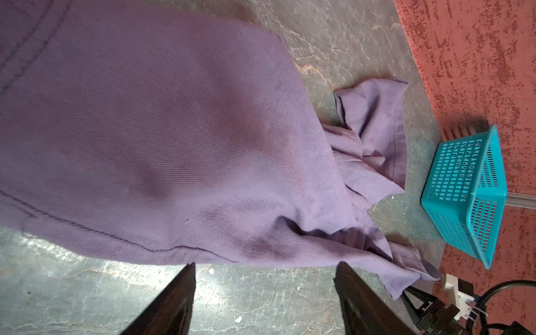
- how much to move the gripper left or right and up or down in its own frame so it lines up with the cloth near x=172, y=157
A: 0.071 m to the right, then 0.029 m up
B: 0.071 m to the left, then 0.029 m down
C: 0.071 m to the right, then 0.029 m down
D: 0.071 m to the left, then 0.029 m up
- D
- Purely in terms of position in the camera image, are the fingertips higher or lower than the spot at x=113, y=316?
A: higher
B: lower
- A
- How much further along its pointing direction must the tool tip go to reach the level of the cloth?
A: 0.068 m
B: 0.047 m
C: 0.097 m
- A
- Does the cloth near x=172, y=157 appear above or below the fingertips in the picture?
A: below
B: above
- B
